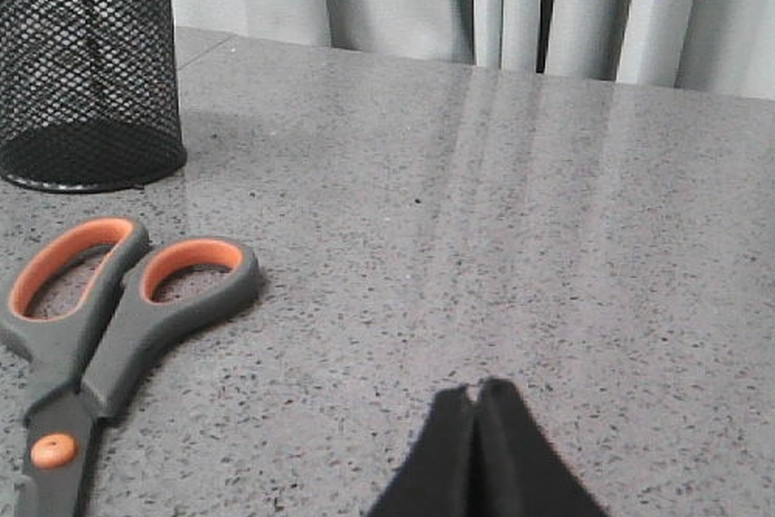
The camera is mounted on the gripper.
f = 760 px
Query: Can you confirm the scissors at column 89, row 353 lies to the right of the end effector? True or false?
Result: false
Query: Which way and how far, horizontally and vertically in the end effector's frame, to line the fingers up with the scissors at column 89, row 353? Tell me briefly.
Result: Move the gripper 11.5 centimeters left and 4.2 centimeters down.
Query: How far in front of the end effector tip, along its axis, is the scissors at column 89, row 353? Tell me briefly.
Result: 10.4 centimeters.
